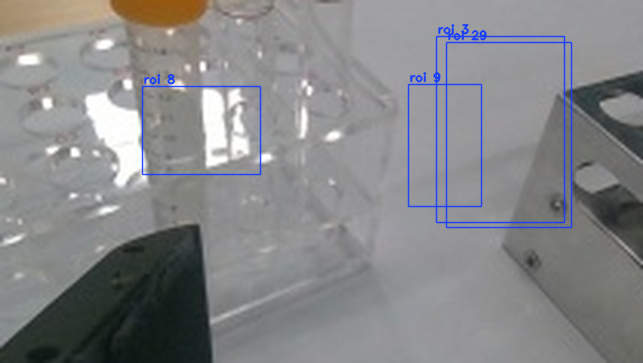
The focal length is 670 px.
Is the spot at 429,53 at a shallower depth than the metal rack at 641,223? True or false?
False
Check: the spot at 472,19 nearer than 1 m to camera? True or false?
True
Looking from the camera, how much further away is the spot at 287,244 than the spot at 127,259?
Roughly 0.139 m
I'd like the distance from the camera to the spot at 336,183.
Roughly 0.218 m
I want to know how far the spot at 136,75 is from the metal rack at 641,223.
Roughly 0.157 m
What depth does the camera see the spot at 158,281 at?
Roughly 0.082 m
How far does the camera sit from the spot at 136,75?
Roughly 0.169 m
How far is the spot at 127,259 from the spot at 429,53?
Roughly 0.306 m
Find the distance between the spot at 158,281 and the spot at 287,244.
Roughly 0.145 m
